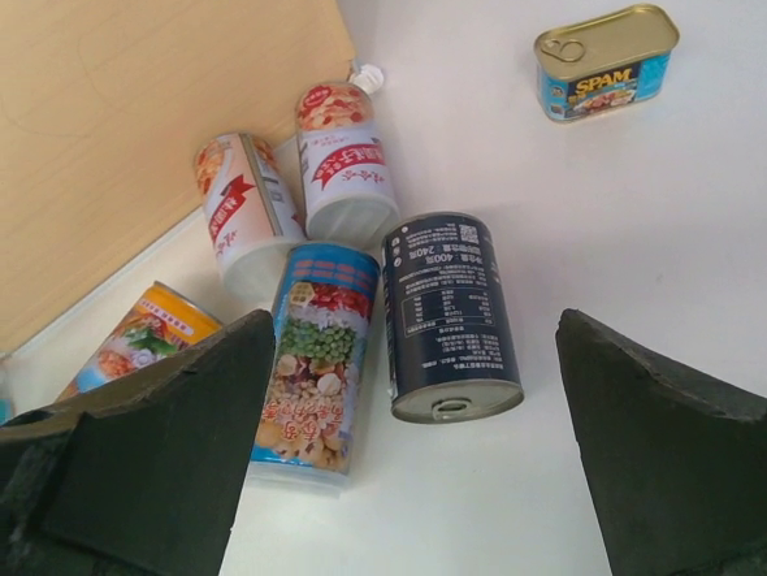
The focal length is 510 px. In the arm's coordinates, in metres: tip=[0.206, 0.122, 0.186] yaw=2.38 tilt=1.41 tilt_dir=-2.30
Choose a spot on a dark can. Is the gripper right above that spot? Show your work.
Dark can: pixel (449, 336)
Spot straight below the gripper: (468, 437)
Error right in the picture ≈ -0.001 m
Error up in the picture ≈ 0.038 m
Picture right, in the arm's axes = (cos(yaw), sin(yaw)) = (cos(2.38), sin(2.38)) = (-0.724, 0.690)
Picture up, in the arm's axes = (-sin(yaw), cos(yaw)) = (-0.690, -0.724)
Move = error right × picture right + error up × picture up = -0.001 × (-0.724, 0.690) + 0.038 × (-0.690, -0.724) = (-0.025, -0.028) m
New position = tip + move = (0.206, 0.122) + (-0.025, -0.028) = (0.181, 0.094) m
Distance to move = √((-0.025)² + (-0.028)²) = 0.038 m
Lined up (within 0.02 m)? 0.038 ≥ 0.02, so no
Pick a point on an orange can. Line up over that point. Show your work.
Orange can: pixel (163, 323)
Spot straight below the gripper: (468, 437)
Error right in the picture ≈ -0.183 m
Error up in the picture ≈ 0.064 m
Picture right, in the arm's axes = (cos(yaw), sin(yaw)) = (cos(2.38), sin(2.38)) = (-0.724, 0.690)
Picture up, in the arm's axes = (-sin(yaw), cos(yaw)) = (-0.690, -0.724)
Move = error right × picture right + error up × picture up = -0.183 × (-0.724, 0.690) + 0.064 × (-0.690, -0.724) = (0.088, -0.173) m
New position = tip + move = (0.206, 0.122) + (0.088, -0.173) = (0.294, -0.051) m
Distance to move = √(0.088² + (-0.173)²) = 0.194 m
Already lined up (within 0.02 m)? 0.194 ≥ 0.02, so no
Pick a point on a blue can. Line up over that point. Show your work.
Blue can: pixel (325, 299)
Spot straight below the gripper: (468, 437)
Error right in the picture ≈ -0.076 m
Error up in the picture ≈ 0.071 m
Picture right, in the arm's axes = (cos(yaw), sin(yaw)) = (cos(2.38), sin(2.38)) = (-0.724, 0.690)
Picture up, in the arm's axes = (-sin(yaw), cos(yaw)) = (-0.690, -0.724)
Move = error right × picture right + error up × picture up = -0.076 × (-0.724, 0.690) + 0.071 × (-0.690, -0.724) = (0.006, -0.104) m
New position = tip + move = (0.206, 0.122) + (0.006, -0.104) = (0.212, 0.018) m
Distance to move = √(0.006² + (-0.104)²) = 0.104 m
Already lined up (within 0.02 m)? 0.104 ≥ 0.02, so no
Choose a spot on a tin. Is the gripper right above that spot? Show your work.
Tin: pixel (605, 63)
Spot straight below the gripper: (468, 437)
Error right in the picture ≈ 0.117 m
Error up in the picture ≈ 0.250 m
Picture right, in the arm's axes = (cos(yaw), sin(yaw)) = (cos(2.38), sin(2.38)) = (-0.724, 0.690)
Picture up, in the arm's axes = (-sin(yaw), cos(yaw)) = (-0.690, -0.724)
Move = error right × picture right + error up × picture up = 0.117 × (-0.724, 0.690) + 0.250 × (-0.690, -0.724) = (-0.257, -0.100) m
New position = tip + move = (0.206, 0.122) + (-0.257, -0.100) = (-0.051, 0.022) m
Distance to move = √((-0.257)² + (-0.100)²) = 0.276 m
Lined up (within 0.02 m)? 0.276 ≥ 0.02, so no
